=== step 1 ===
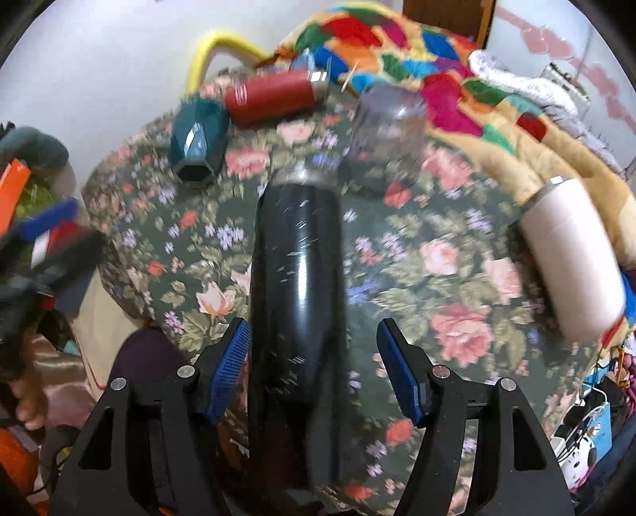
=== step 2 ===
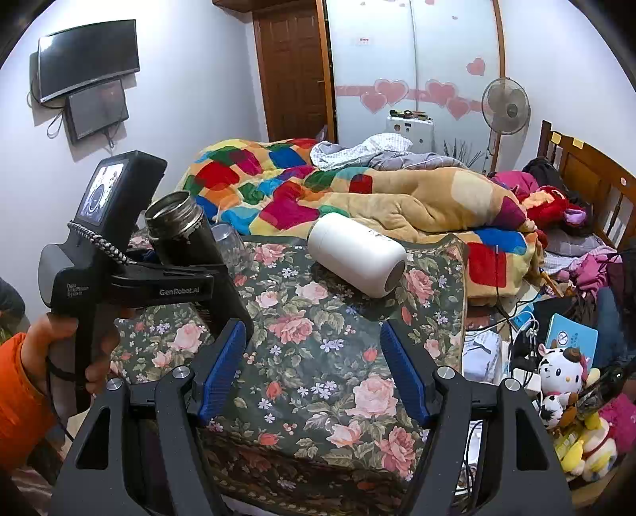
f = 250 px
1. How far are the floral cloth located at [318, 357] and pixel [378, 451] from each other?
13.9 cm.
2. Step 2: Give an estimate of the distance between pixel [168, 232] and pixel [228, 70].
262.5 cm.
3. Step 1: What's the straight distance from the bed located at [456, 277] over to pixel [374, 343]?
8.8 cm.
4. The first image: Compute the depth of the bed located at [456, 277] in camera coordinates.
17.6 cm.
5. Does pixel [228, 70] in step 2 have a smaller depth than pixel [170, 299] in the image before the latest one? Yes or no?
No.
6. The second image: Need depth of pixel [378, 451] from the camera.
19.5 cm.
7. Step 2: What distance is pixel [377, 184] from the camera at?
73.1 cm.
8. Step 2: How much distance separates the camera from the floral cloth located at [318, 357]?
28.8 cm.
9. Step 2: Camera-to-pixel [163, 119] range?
130.9 cm.
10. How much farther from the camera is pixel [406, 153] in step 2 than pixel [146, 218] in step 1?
53.8 cm.
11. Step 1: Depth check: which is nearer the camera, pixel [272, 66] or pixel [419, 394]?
Pixel [419, 394].
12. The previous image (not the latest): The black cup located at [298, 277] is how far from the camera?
13.9 cm.
